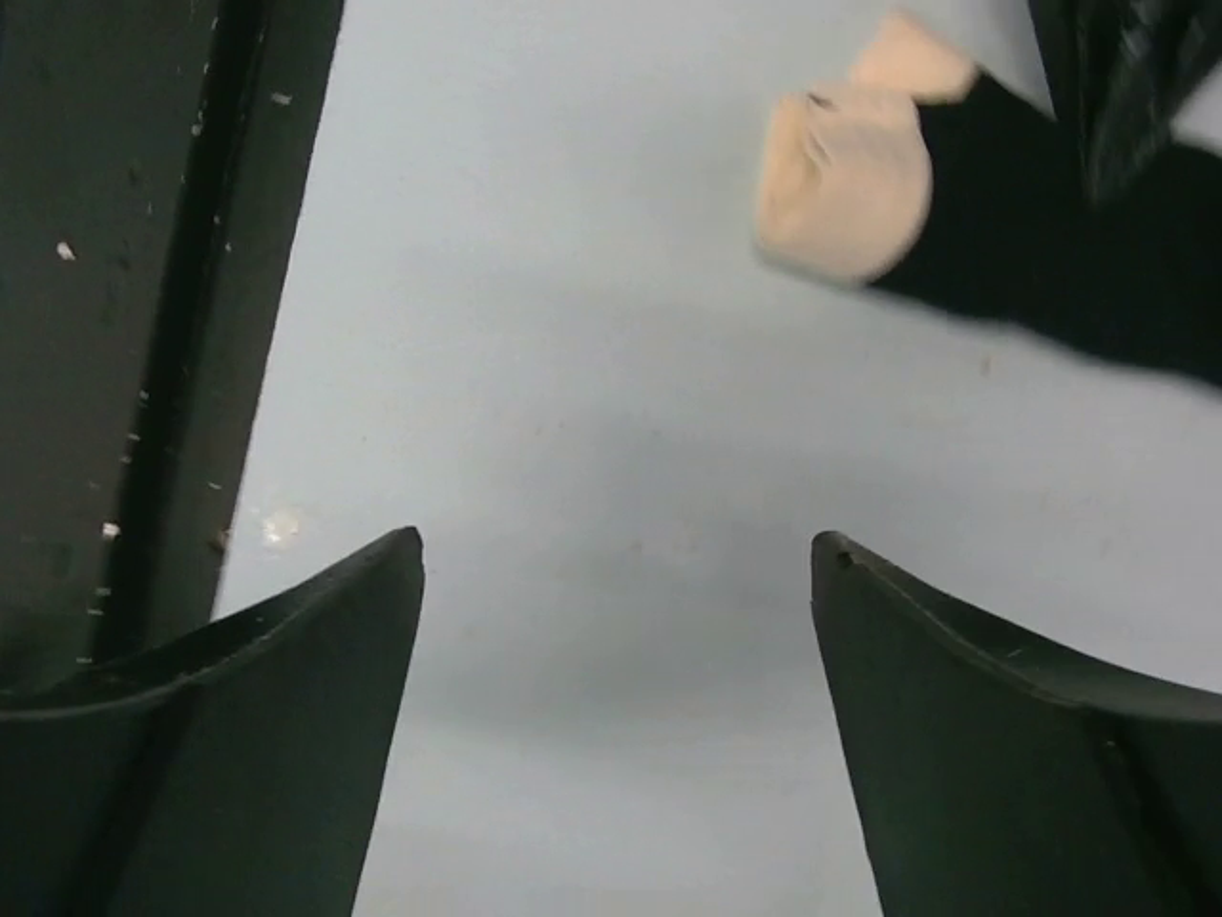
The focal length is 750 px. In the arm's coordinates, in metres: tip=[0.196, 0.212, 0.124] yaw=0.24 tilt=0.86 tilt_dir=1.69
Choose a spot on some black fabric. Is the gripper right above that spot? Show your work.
Black fabric: at (1117, 281)
Going straight down, the gripper lands at: (572, 501)
Offset right in the image: about 0.200 m
Offset up in the image: about 0.078 m
Image right, in the arm's axes = (cos(yaw), sin(yaw)) = (cos(0.24), sin(0.24)) = (0.971, 0.238)
Image up, in the arm's axes = (-sin(yaw), cos(yaw)) = (-0.238, 0.971)
Move = offset right * image right + offset up * image up = 0.200 * (0.971, 0.238) + 0.078 * (-0.238, 0.971) = (0.176, 0.123) m
Target = tip + move = (0.196, 0.212) + (0.176, 0.123) = (0.372, 0.335) m
Distance to move = sqrt(0.176^2 + 0.123^2) = 0.215 m
Lined up (within 0.02 m)? 0.215 >= 0.02, so no
